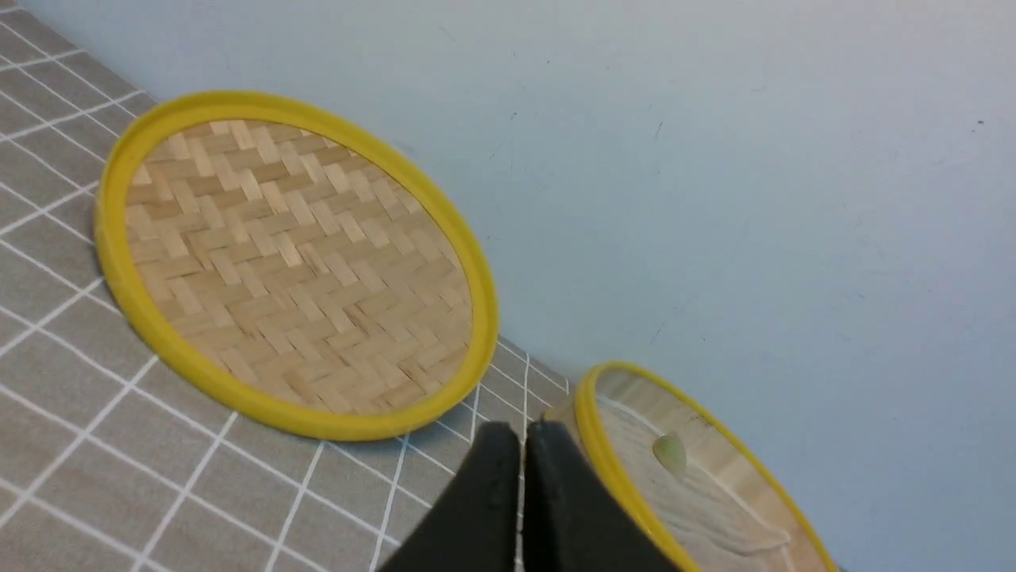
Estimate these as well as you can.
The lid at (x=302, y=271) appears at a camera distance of 17.1 inches.
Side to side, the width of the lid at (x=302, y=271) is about 9.7 inches.
